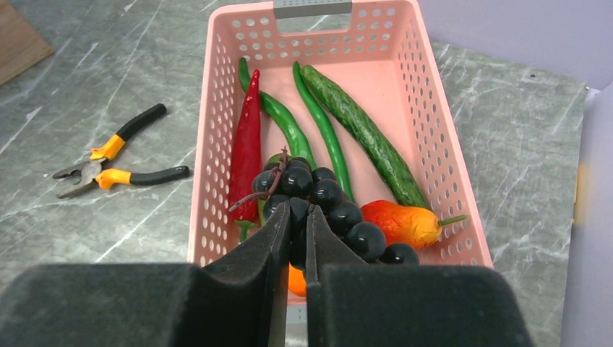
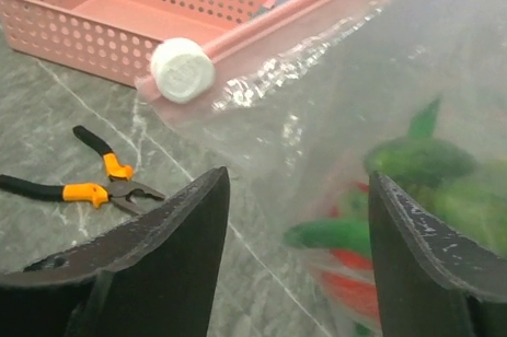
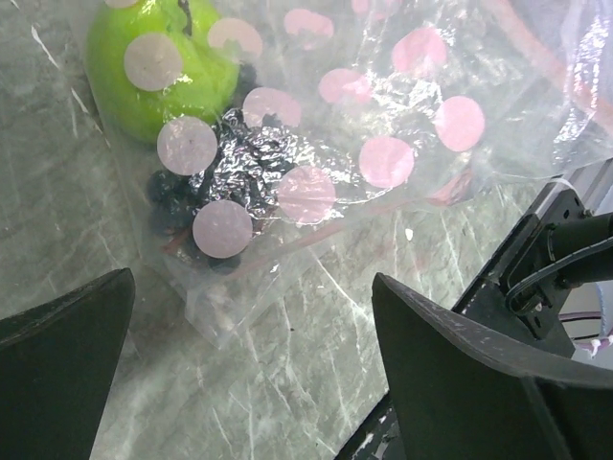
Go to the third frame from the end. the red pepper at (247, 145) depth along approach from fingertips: 5.6 inches
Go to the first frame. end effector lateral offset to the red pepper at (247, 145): 2.3 inches to the left
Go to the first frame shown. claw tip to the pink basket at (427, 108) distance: 7.8 inches
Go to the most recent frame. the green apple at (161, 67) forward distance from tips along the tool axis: 3.5 inches
